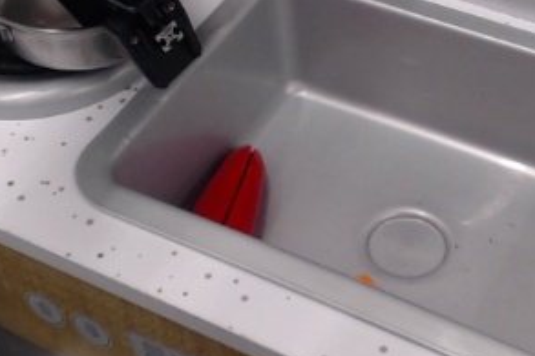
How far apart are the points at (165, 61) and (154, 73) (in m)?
0.01
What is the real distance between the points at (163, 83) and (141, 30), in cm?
3.5
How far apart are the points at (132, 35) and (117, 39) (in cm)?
0.9
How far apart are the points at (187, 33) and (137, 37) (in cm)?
2.9
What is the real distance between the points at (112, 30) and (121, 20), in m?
0.005
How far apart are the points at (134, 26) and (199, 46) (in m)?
0.04
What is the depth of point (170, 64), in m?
0.47
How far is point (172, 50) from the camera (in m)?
0.46
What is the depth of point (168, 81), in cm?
47.0
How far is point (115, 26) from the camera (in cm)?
43.0
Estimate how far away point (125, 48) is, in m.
0.44
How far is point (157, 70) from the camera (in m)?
0.45
